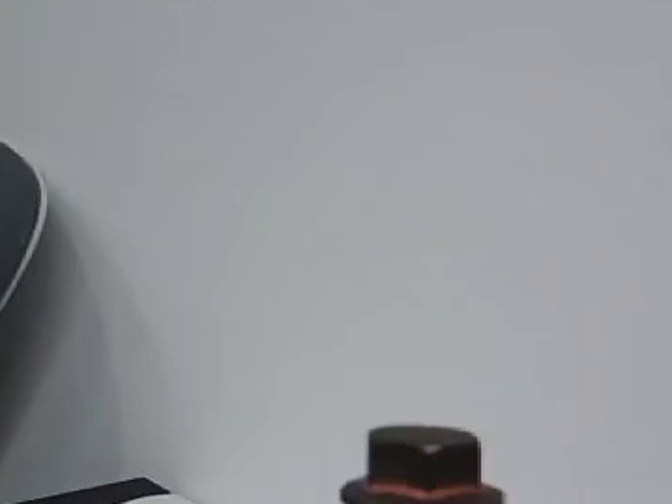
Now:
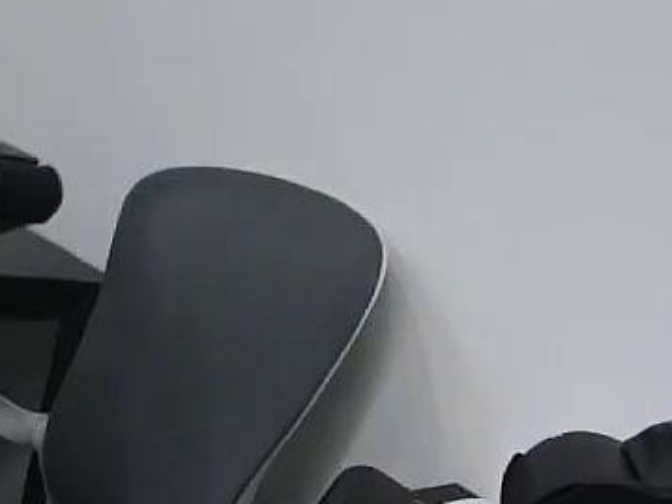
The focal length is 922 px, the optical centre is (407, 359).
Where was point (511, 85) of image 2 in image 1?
out of view
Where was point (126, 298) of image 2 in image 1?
out of view
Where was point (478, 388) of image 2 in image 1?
[163, 356]
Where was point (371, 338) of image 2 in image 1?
[34, 299]
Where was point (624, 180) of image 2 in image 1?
[317, 109]
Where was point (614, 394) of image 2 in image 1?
[316, 356]
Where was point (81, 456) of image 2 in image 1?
out of view
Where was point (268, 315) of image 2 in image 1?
out of view
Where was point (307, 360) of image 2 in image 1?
out of view
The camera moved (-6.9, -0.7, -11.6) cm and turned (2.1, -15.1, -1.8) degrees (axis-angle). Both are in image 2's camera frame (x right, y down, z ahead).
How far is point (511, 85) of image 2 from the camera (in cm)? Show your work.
In image 1: out of view, so can't triangulate
Depth by eye: about 92.8 cm
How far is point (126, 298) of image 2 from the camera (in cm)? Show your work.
In image 1: out of view, so can't triangulate
Depth by eye: about 118.9 cm
